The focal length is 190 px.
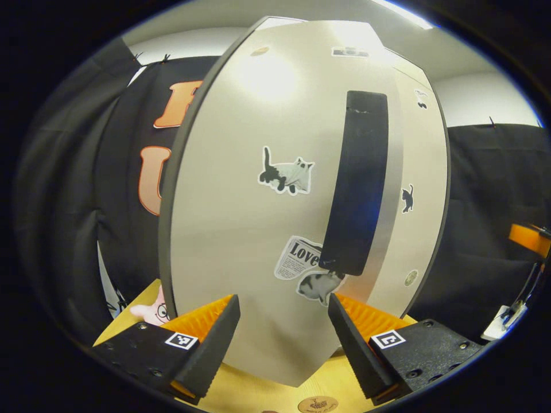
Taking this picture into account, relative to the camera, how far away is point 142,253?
0.632m

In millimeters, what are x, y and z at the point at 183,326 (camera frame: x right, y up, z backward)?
(-60, -86, -81)

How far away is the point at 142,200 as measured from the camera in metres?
0.612

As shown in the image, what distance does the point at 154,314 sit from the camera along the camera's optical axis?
0.302 metres

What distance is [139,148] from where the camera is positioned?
58.8 cm

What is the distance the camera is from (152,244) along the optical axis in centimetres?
63.3

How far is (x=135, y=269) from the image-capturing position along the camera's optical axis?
634mm

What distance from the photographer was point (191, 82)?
605 millimetres

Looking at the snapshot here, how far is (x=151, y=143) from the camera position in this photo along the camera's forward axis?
1.945ft

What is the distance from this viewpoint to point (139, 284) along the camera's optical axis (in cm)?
64.2
